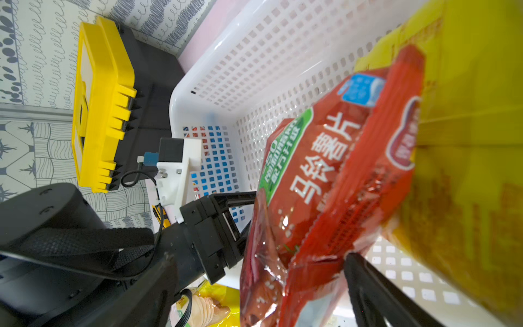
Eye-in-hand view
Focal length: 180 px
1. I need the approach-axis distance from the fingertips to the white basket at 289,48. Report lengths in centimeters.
19
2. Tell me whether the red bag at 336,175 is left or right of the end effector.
right
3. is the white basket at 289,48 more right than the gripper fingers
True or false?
true
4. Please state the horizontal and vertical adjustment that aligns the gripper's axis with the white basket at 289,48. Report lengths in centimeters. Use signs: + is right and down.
(3, -10)
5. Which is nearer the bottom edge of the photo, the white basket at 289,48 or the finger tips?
the finger tips
